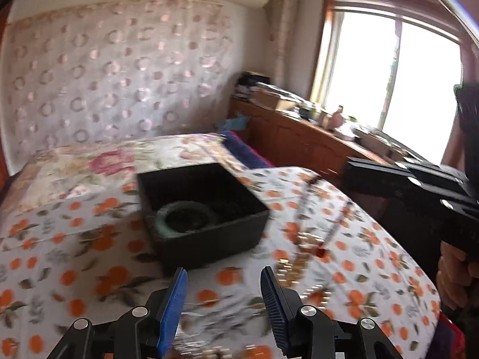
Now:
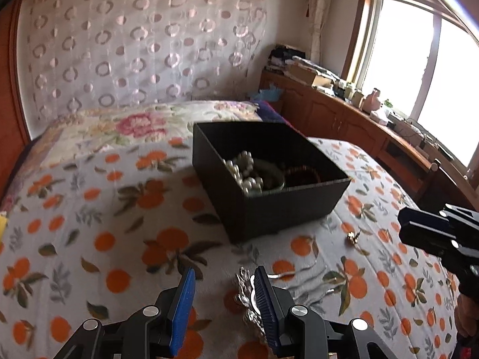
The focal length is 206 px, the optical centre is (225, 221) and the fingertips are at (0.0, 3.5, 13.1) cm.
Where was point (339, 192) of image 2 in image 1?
[260, 225]
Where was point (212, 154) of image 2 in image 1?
[146, 203]
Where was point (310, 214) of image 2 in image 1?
[236, 247]
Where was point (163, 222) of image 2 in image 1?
[111, 261]
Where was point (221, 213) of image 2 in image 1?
[155, 252]
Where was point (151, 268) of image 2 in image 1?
[101, 298]
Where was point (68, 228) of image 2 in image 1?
[42, 266]
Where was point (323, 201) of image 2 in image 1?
[245, 234]
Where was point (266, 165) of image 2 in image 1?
[197, 206]
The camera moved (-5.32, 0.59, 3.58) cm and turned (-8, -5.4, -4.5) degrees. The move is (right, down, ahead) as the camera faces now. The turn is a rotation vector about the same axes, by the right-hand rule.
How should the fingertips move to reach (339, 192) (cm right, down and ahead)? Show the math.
In image 1: (260, 225)
Lens distortion: too large to triangulate
Depth by eye ≈ 18.3 cm
Right of the camera ≈ 11.5 cm
Down from the camera ≈ -2.9 cm
Offset = (right, down, depth) - fingertips = (11.5, -2.9, 18.3) - (0.0, 3.5, 13.1) = (11.5, -6.4, 5.2) cm
Between the fingers? no
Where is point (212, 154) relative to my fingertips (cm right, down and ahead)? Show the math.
In image 1: (146, 203)
Lens distortion: too large to triangulate
Depth by eye ≈ 17.3 cm
Right of the camera ≈ -1.1 cm
Down from the camera ≈ -5.8 cm
Offset = (right, down, depth) - fingertips = (-1.1, -5.8, 17.3) - (0.0, 3.5, 13.1) = (-1.1, -9.3, 4.2) cm
Between the fingers? no
